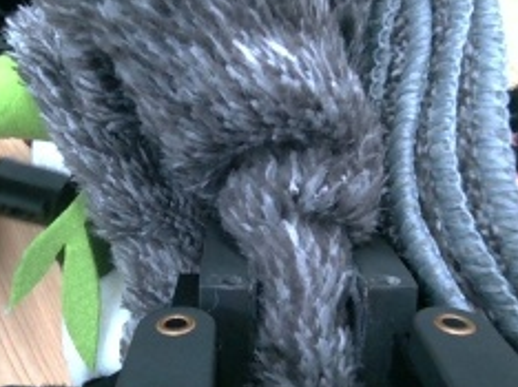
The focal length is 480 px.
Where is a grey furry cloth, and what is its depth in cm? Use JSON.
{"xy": [242, 78], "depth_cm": 7.4}
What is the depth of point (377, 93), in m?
0.090
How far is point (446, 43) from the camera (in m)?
0.085
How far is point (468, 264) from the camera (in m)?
0.081
